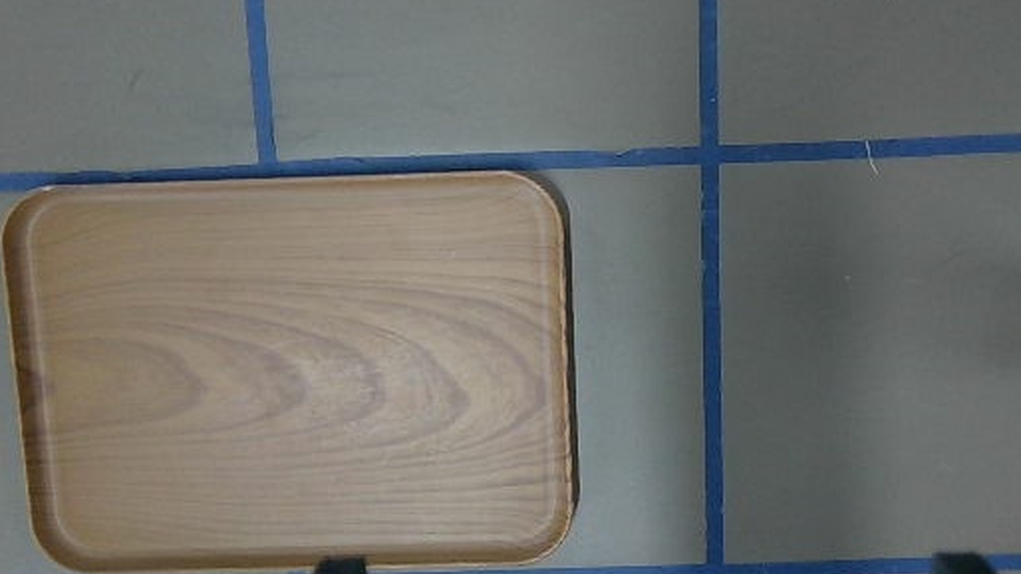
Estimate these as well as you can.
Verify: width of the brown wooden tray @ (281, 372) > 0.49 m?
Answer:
no
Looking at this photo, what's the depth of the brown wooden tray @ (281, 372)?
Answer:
0.519 m
